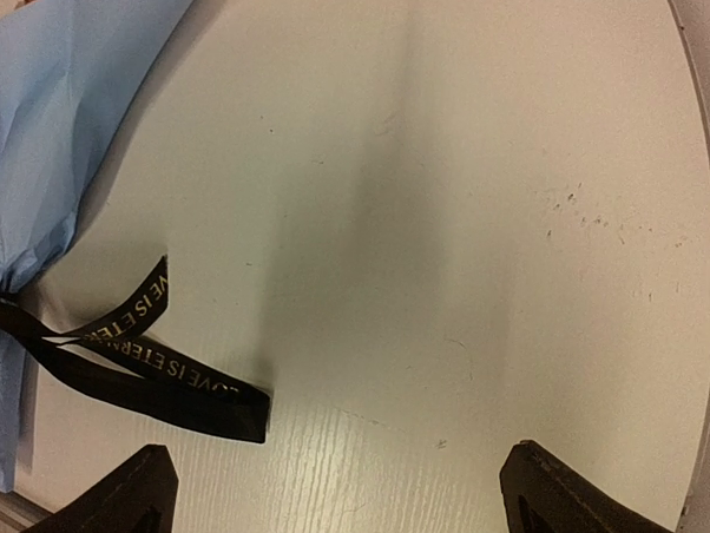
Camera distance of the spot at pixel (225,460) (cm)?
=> 22.5
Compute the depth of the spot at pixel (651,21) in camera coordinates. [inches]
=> 11.0
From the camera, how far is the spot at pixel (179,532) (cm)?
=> 21.6
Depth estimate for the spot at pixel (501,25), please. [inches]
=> 10.7
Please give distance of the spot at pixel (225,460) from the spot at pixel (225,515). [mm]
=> 40
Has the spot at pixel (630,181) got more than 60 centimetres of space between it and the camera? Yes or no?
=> no
